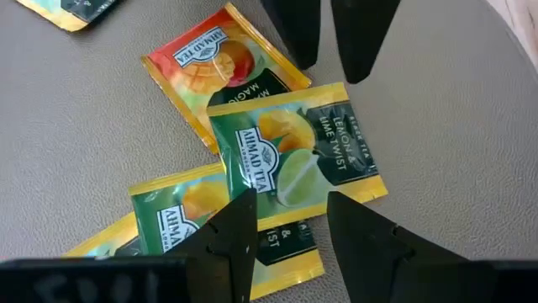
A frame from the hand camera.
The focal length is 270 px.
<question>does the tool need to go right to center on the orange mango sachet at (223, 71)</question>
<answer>No.</answer>
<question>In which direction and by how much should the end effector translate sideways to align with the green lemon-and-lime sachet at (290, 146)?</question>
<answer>Left by 0.001 m.</answer>
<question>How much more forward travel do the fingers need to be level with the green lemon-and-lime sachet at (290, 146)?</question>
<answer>0.027 m.</answer>
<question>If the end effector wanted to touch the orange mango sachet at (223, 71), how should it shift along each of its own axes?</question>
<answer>Left by 0.036 m, up by 0.047 m, forward by 0.056 m.</answer>
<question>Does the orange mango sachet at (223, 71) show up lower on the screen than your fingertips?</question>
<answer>No.</answer>
